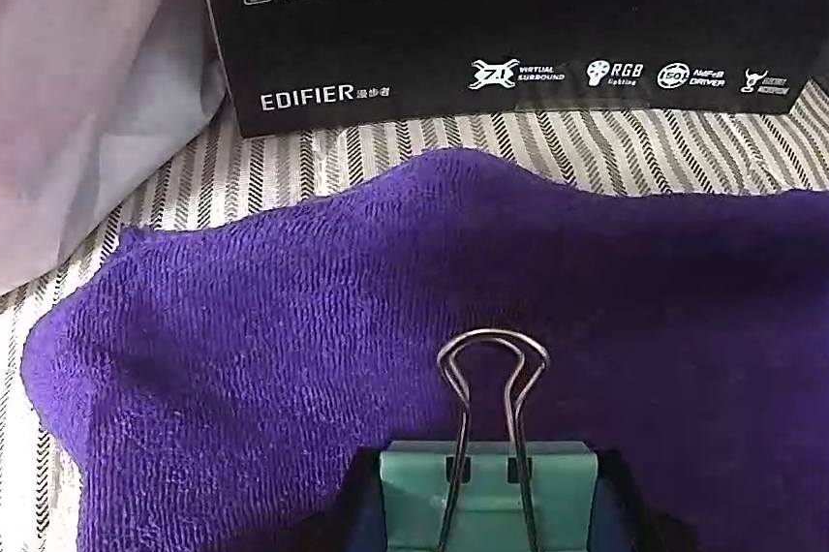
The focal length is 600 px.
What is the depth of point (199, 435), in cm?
10.6
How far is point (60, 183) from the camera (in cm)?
12.4
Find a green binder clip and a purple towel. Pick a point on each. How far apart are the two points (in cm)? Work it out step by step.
Green binder clip: pixel (472, 504), depth ≈ 10.9 cm
Purple towel: pixel (756, 346), depth ≈ 14.9 cm
Offset across the image ≈ 8.1 cm
Depth offset = 14.9 - 10.9 = 4.0 cm
Distance = sqrt(offset across the image^2 + depth offset^2) = sqrt(8.1^2 + 4.0^2) = 9.0 cm
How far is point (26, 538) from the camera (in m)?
0.110
